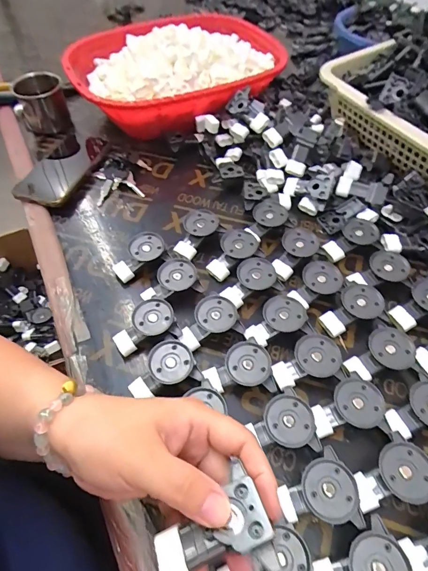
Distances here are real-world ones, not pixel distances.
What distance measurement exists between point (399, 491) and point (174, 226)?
0.373 metres

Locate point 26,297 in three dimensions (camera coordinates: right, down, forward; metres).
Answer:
(-0.400, 0.026, 0.755)

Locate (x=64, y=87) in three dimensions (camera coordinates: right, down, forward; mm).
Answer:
(-259, -342, 612)

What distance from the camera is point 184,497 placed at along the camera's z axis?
0.630 ft

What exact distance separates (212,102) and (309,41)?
0.424m

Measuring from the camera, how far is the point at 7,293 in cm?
74.5

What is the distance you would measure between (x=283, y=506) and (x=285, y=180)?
0.398 metres

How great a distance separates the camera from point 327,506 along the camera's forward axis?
0.908 ft

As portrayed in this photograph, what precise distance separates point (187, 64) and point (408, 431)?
22.92 inches

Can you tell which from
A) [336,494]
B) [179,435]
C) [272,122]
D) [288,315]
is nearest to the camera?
[179,435]

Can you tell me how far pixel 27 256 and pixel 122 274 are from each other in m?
0.448

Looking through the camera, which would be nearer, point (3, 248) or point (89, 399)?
point (89, 399)

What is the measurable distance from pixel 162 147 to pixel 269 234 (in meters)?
0.237

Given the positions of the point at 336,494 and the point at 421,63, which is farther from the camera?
the point at 421,63

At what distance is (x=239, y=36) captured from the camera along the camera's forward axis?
0.660m

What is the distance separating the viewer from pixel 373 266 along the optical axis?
1.358 feet

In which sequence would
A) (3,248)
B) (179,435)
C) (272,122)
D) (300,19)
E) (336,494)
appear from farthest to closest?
(300,19) > (3,248) > (272,122) > (336,494) > (179,435)

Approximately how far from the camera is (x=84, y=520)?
0.371m

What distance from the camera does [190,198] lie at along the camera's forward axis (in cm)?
51.7

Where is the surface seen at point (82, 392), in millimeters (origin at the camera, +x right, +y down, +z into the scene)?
(-94, 77, 253)

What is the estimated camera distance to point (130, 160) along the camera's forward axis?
0.542 meters

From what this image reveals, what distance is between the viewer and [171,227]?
479mm

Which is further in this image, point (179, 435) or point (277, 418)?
point (277, 418)
